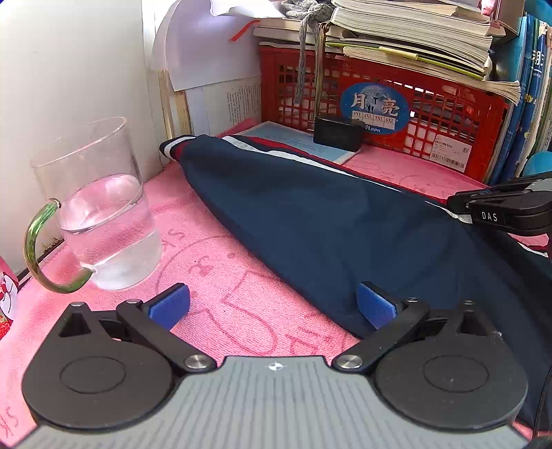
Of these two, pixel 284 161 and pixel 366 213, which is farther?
pixel 284 161

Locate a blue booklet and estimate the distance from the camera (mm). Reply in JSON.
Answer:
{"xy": [293, 138], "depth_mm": 360}

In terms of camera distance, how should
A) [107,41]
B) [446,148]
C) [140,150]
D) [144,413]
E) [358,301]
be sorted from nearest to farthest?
[144,413] < [358,301] < [107,41] < [140,150] < [446,148]

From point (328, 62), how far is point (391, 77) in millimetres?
93

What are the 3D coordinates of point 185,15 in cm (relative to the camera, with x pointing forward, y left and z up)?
(21.1, 10.4, 24.0)

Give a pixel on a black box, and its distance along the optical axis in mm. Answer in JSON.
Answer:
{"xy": [336, 133], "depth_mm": 330}

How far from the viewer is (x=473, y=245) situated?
174 mm

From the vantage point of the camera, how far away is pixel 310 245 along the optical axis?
0.564 ft

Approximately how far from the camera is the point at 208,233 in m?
0.20

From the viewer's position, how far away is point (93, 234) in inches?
4.77

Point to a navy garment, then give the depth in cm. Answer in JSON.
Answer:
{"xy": [328, 225], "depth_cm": 18.1}

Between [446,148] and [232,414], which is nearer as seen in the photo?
[232,414]

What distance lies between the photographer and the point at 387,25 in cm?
21.8

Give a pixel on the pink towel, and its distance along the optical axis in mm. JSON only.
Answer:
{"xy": [242, 294], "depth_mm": 155}

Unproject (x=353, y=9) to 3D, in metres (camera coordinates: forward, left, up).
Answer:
(0.232, -0.100, 0.271)

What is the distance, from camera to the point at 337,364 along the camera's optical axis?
5.9 cm

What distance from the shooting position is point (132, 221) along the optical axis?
14.1 centimetres

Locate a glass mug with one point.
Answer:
[104,214]

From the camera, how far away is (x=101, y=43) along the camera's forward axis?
15.5 cm

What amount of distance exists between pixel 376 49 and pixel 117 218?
28.5cm

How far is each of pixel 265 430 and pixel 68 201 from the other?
137 millimetres

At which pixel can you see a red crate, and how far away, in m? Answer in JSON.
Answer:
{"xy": [431, 117], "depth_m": 0.282}

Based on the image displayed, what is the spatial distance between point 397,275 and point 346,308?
0.143 feet
